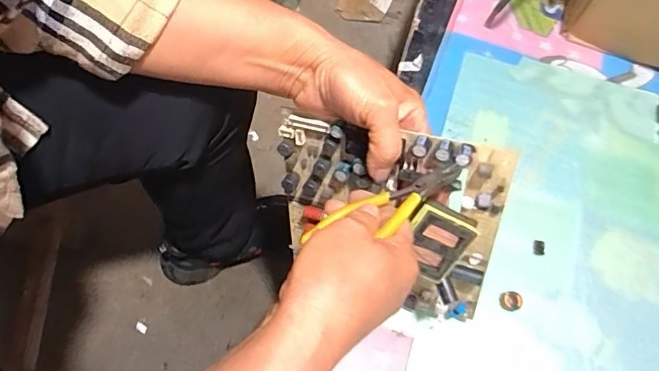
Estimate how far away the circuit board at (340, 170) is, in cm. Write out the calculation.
Edge pixels: (276, 149), (508, 192)
Real size ≈ 19.6 cm
Apparent size = √((508 - 276)² + (192 - 149)²) = 236 px
Focal length ≈ 470 px
Depth = focal length · real size / apparent size = 470 · 19.6 / 236 = 39.0 cm
